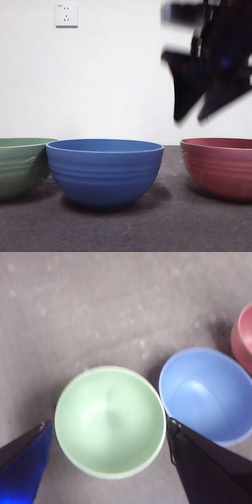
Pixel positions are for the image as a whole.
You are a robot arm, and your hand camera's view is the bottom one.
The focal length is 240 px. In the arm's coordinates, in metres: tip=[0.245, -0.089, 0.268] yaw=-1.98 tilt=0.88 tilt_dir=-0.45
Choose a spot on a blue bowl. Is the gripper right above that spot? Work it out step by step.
Blue bowl: at (208, 394)
Where the gripper would land: (102, 487)
Error right in the image ≈ 0.183 m
Error up in the image ≈ 0.145 m
Image right, in the arm's axes = (cos(yaw), sin(yaw)) = (cos(-1.98), sin(-1.98)) = (-0.398, -0.917)
Image up, in the arm's axes = (-sin(yaw), cos(yaw)) = (0.917, -0.398)
Move = error right · image right + error up · image up = 0.183 · (-0.398, -0.917) + 0.145 · (0.917, -0.398) = (0.060, -0.226) m
Goal = tip + move = (0.245, -0.089) + (0.060, -0.226) = (0.305, -0.315) m
Distance to move = √(0.060² + (-0.226)²) = 0.234 m
Lined up (within 0.02 m)? 0.234 ≥ 0.02, so no
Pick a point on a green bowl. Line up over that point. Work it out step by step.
Green bowl: at (108, 420)
Where the gripper would land: (102, 487)
Error right in the image ≈ 0.009 m
Error up in the image ≈ 0.099 m
Image right, in the arm's axes = (cos(yaw), sin(yaw)) = (cos(-1.98), sin(-1.98)) = (-0.398, -0.917)
Image up, in the arm's axes = (-sin(yaw), cos(yaw)) = (0.917, -0.398)
Move = error right · image right + error up · image up = 0.009 · (-0.398, -0.917) + 0.099 · (0.917, -0.398) = (0.087, -0.048) m
Goal = tip + move = (0.245, -0.089) + (0.087, -0.048) = (0.332, -0.137) m
Distance to move = √(0.087² + (-0.048)²) = 0.099 m
Lined up to begin with (within 0.02 m)? 0.099 ≥ 0.02, so no
